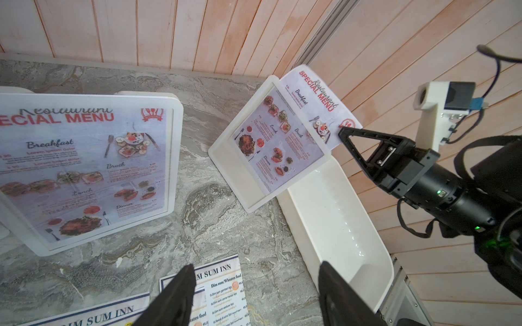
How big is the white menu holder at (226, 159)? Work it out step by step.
Physical size ≈ 16.0 cm
Opposite edges: (239, 111), (291, 185)
Size in pixels = √((291 - 239)² + (185 - 111)²) = 90 px
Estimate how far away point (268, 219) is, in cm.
43.0
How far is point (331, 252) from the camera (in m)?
0.48
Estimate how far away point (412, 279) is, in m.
0.60
